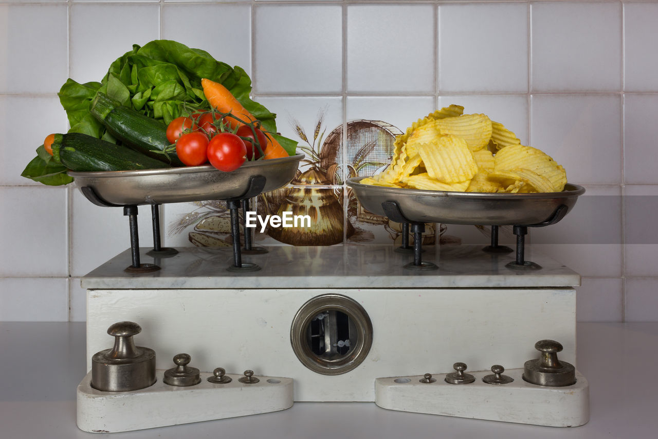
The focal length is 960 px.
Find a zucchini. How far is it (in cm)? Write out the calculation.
Pixel: (98, 155)
Edges: (53, 147), (169, 167)
Size in pixels = sqrt((169 - 53)**2 + (167 - 147)**2) = 118 px
True size ~ 11.8 cm
Distance from the camera = focal length * true size / size in pixels = 960 * 11.8 / 118 = 96.0 cm
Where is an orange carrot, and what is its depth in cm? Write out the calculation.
Pixel: (239, 112)
Edges: (201, 80), (287, 156)
Size in pixels = sqrt((287 - 201)**2 + (156 - 80)**2) = 115 px
True size ~ 12.2 cm
Distance from the camera = focal length * true size / size in pixels = 960 * 12.2 / 115 = 101.8 cm
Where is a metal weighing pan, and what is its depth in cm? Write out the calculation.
Pixel: (467, 204)
Edges: (357, 198), (570, 208)
Size in pixels = sqrt((570 - 357)**2 + (208 - 198)**2) = 213 px
True size ~ 21.0 cm
Distance from the camera = focal length * true size / size in pixels = 960 * 21.0 / 213 = 94.6 cm
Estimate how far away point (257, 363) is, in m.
0.969
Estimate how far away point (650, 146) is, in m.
1.283
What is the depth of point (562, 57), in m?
1.274
